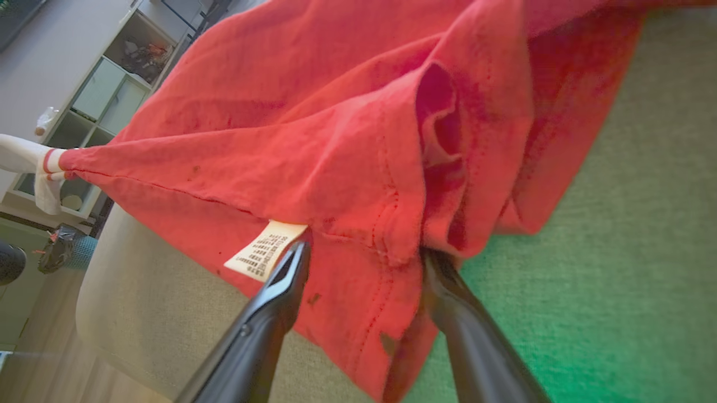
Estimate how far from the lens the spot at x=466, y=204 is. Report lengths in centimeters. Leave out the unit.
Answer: 9.7
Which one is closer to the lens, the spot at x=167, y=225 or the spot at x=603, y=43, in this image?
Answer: spot at x=603, y=43
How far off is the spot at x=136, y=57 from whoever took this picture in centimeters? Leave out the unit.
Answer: 211.0
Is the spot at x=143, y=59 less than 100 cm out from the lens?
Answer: No.
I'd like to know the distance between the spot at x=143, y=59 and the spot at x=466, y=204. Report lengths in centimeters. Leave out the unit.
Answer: 290.8
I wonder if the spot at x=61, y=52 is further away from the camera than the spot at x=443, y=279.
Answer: Yes.
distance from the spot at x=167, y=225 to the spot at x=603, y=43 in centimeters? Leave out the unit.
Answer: 25.1
